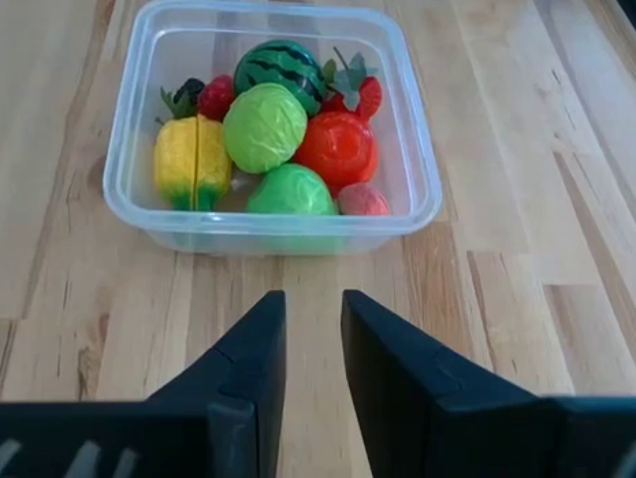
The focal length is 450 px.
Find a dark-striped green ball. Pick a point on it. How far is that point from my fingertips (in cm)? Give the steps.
Where the fingertips would meet: at (316, 311), depth ~ 10.9 cm
Dark-striped green ball: at (279, 60), depth ~ 27.6 cm
Ahead = object depth - fingertip depth = 27.6 - 10.9 = 16.7 cm
Right of the fingertips ~ -0.7 cm
Down from the fingertips ~ -12.7 cm
Total distance = sqrt(ahead**2 + right**2 + down**2) = sqrt(16.7**2 + (-0.7)**2 + (-12.7)**2) = 21.0 cm
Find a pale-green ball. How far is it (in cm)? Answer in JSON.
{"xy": [266, 125], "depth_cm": 24.3}
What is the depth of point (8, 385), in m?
0.230
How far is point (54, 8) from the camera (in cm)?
37.7
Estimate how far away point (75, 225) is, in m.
0.279
